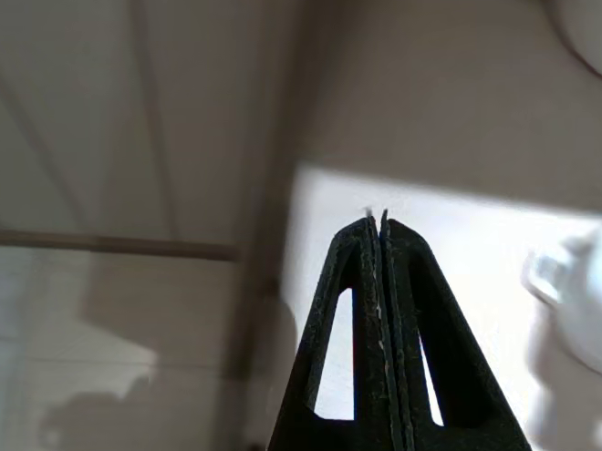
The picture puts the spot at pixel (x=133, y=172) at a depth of 64.2 cm.
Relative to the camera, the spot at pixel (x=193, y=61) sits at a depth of 46.7 cm.
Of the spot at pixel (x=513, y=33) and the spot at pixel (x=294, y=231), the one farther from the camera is the spot at pixel (x=513, y=33).
